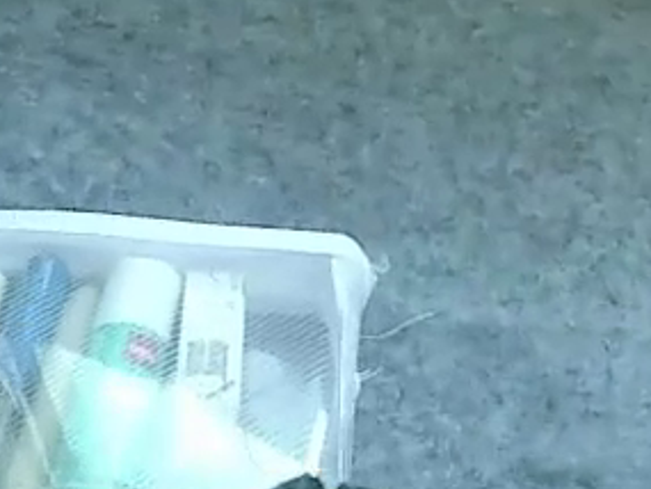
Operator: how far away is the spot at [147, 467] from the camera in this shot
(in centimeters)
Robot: 26
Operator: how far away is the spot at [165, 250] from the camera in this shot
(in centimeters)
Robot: 30
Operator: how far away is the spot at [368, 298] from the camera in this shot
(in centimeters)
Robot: 30
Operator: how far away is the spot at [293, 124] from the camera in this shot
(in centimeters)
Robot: 34
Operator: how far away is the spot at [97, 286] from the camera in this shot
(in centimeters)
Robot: 29
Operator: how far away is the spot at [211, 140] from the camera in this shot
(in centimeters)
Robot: 33
